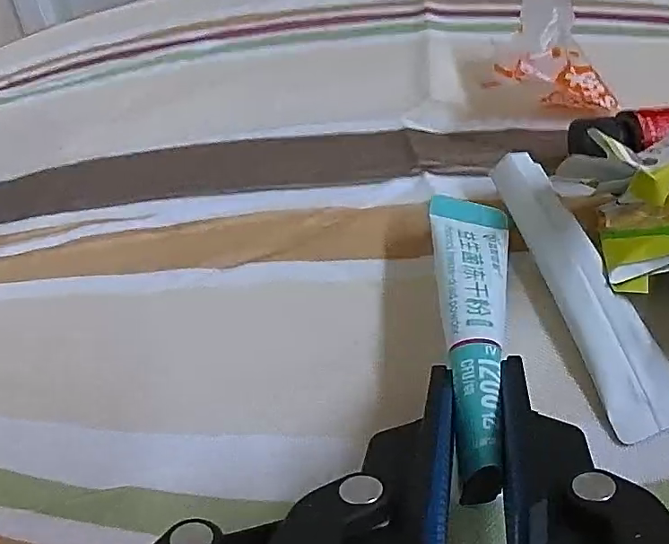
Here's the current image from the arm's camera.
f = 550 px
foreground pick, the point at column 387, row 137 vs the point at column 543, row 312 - The point at column 543, row 312.
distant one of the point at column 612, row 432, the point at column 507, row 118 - The point at column 507, row 118.
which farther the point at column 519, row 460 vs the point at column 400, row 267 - The point at column 400, row 267.
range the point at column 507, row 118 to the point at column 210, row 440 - 0.16 metres.
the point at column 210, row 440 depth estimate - 0.14 metres.
